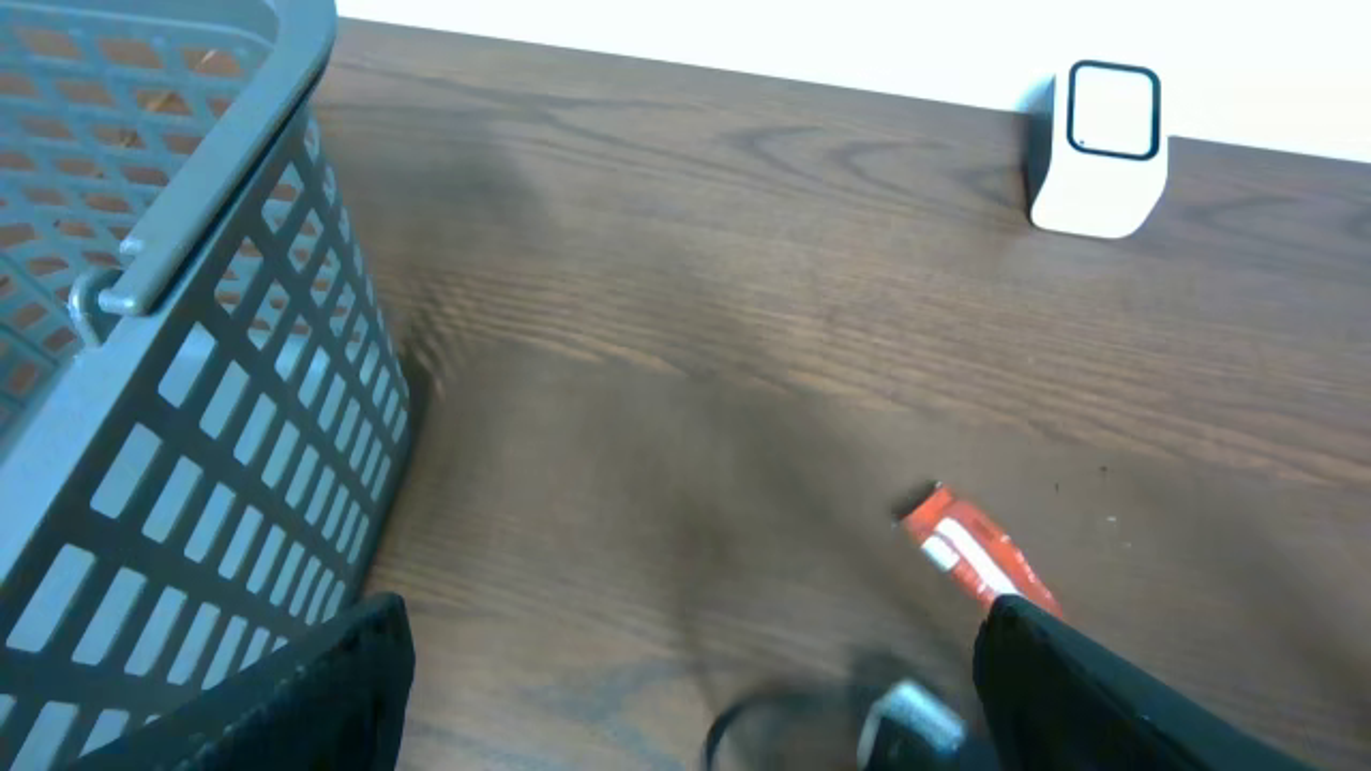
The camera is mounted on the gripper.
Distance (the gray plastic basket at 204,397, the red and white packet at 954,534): 0.393 m.
